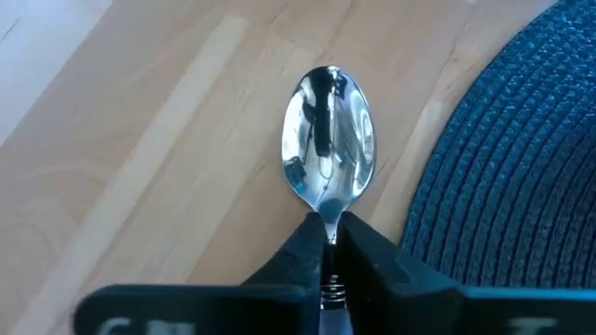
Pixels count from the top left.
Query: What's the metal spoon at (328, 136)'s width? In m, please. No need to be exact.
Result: 0.03
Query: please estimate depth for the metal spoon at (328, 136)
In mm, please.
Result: 101
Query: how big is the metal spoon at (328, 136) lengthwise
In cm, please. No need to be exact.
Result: 6
